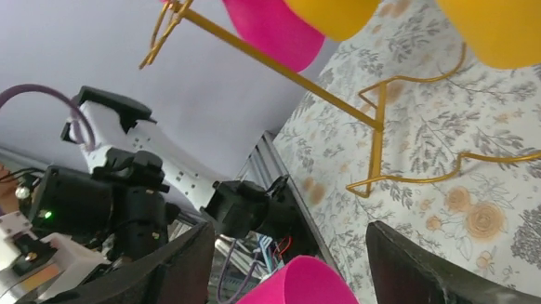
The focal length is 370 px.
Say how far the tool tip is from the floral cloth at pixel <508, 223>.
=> 29.1 cm
